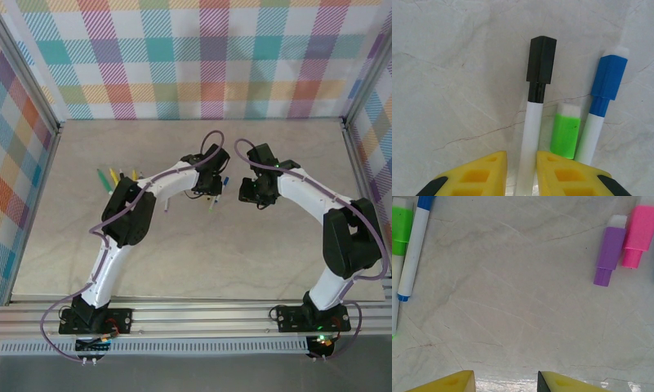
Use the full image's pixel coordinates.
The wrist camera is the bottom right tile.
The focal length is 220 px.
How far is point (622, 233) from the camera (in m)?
0.125
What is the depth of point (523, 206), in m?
0.147
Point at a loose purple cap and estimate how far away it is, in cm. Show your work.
Position in the image: (609, 251)
Edges: (601, 285), (619, 215)
Span in pixels = sqrt((619 - 601)**2 + (285 - 215)**2) = 72 px
Real span ~ 4.2 cm
Distance = focal length * real span / span in pixels = 220 * 4.2 / 72 = 12.8 cm
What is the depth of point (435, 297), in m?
0.175
